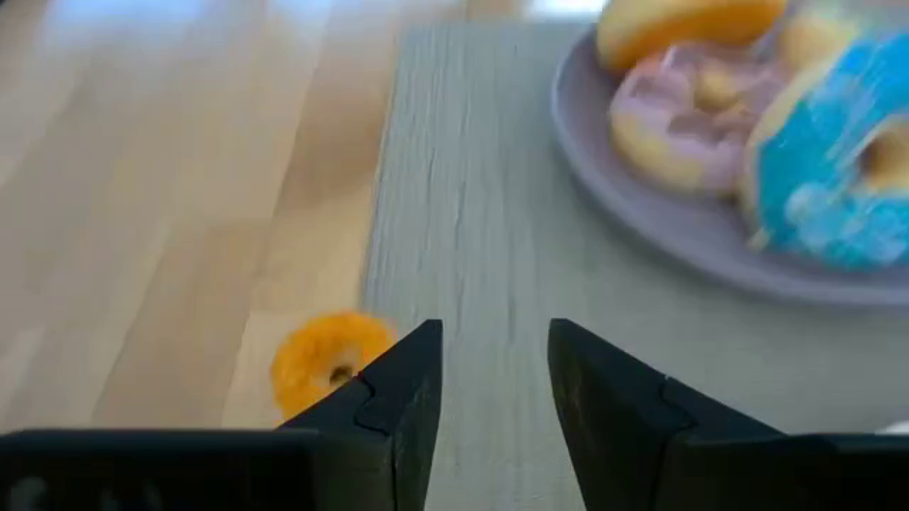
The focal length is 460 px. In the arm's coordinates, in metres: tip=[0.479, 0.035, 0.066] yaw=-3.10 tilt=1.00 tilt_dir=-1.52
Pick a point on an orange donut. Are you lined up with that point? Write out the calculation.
Orange donut: pixel (327, 364)
Spot straight below the gripper: (493, 431)
Error right in the picture ≈ -0.058 m
Error up in the picture ≈ 0.018 m
Picture right, in the arm's axes = (cos(yaw), sin(yaw)) = (cos(-3.10), sin(-3.10)) = (-0.999, -0.042)
Picture up, in the arm's axes = (-sin(yaw), cos(yaw)) = (0.042, -0.999)
Move = error right · picture right + error up · picture up = -0.058 · (-0.999, -0.042) + 0.018 · (0.042, -0.999) = (0.059, -0.016) m
Target = tip + move = (0.479, 0.035) + (0.059, -0.016) = (0.538, 0.019) m
Length of the move = √(0.059² + (-0.016)²) = 0.061 m
Lined up (within 0.02 m)? 0.061 ≥ 0.02, so no
